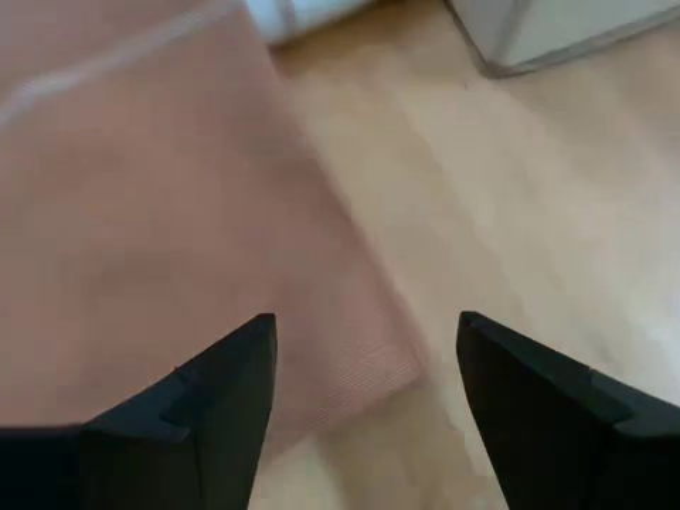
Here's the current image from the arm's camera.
| pixel (468, 135) or pixel (71, 326) in front | Pixel (71, 326) |
| pixel (380, 155) → pixel (71, 326) length | 5 inches |
| distance from camera to pixel (442, 105) | 8 inches |
